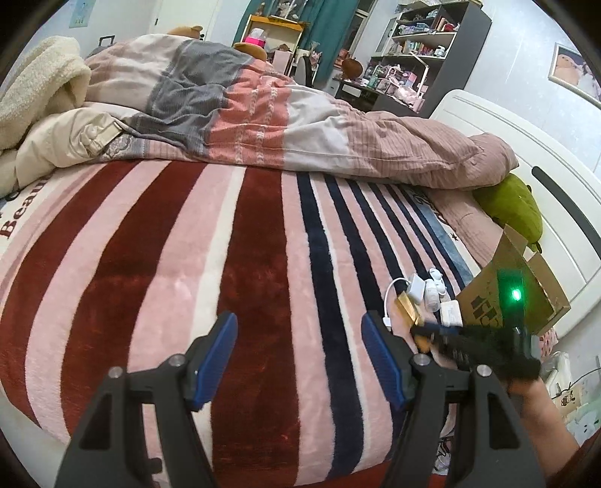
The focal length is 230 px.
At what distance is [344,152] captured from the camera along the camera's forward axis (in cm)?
47.2

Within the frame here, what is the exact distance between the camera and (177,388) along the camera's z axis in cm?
6.0

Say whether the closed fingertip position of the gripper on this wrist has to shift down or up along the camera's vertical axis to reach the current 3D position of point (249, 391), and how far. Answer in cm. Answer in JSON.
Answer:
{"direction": "down", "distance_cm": 7.9}

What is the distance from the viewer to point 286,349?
203 millimetres

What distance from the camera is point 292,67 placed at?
1797 millimetres

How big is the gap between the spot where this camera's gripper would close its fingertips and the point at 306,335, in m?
0.102

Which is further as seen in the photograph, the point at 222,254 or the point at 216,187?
the point at 216,187

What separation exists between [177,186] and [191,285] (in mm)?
188

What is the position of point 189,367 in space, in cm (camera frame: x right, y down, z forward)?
(-4.1, 4.3, 7.2)

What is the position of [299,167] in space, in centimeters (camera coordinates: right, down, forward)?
(-0.1, -18.3, 46.4)

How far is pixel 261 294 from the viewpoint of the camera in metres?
0.238

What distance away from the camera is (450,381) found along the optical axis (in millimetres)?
65

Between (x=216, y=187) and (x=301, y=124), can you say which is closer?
(x=216, y=187)

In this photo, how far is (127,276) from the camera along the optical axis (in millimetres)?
188

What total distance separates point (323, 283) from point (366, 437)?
0.186 m

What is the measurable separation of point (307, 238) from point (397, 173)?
0.360 m

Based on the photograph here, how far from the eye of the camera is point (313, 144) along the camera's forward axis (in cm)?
45.0

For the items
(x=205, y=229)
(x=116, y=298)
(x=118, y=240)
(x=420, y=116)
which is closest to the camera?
(x=116, y=298)

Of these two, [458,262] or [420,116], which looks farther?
[420,116]

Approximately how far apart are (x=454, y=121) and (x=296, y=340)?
59.56 inches

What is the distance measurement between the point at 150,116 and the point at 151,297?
38.2cm

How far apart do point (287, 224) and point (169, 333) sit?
0.222 meters

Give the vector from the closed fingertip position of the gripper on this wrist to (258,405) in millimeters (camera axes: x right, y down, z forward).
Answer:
(-33, 90, 27)

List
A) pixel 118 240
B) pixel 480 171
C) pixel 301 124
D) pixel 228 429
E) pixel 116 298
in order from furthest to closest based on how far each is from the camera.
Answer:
pixel 480 171, pixel 301 124, pixel 118 240, pixel 116 298, pixel 228 429

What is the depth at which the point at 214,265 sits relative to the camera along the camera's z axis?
9.50 inches

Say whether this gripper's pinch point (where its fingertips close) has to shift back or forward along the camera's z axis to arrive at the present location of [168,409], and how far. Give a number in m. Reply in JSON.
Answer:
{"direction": "back", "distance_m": 0.080}

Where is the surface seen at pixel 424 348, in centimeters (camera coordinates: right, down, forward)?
(16.4, 12.4, 25.3)
